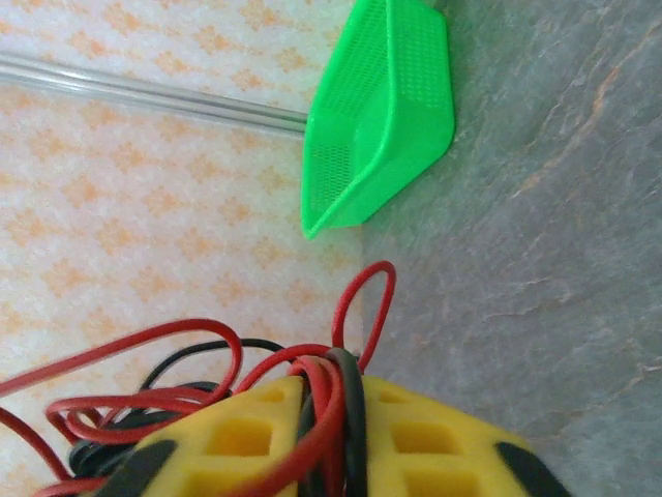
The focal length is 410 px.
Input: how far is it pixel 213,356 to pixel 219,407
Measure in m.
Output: 0.619
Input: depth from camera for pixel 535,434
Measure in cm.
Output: 30.7
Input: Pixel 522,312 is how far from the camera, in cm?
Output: 33.2
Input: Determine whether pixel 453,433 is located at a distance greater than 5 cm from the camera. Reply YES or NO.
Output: YES.
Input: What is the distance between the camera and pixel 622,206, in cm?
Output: 26.0
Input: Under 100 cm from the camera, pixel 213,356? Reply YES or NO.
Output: YES.
